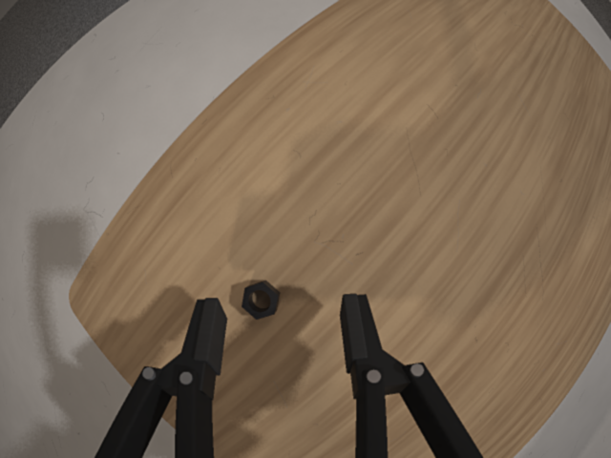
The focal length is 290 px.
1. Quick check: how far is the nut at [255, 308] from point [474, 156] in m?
0.142 metres
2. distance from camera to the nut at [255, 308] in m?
0.131 metres
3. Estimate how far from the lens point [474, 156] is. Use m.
0.136 metres
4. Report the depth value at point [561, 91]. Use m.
0.136 metres
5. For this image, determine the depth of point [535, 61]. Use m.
0.138 metres
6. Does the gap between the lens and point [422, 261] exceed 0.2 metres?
no
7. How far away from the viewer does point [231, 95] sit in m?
0.143 metres
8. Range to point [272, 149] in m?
0.140 metres
